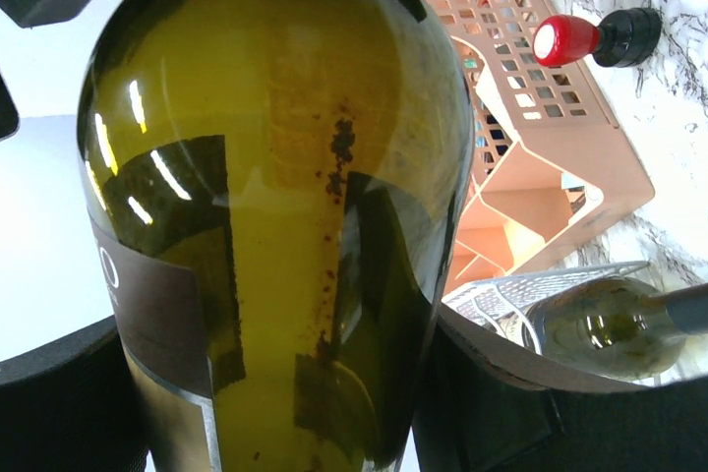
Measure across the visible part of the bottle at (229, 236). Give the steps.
Physical size: about 6.2 cm
Edges: (95, 236), (452, 236)
Size in the image = 452 - 95 = 357 px
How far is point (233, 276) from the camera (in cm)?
6.4
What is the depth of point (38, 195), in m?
0.686
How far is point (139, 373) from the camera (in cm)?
8.2
